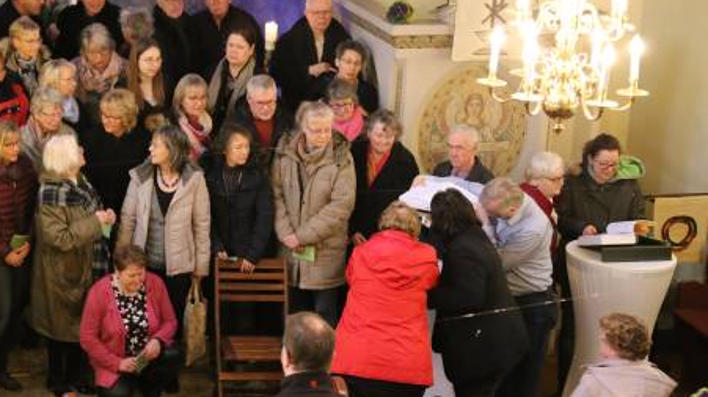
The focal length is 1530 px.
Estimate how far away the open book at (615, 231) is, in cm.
792.2
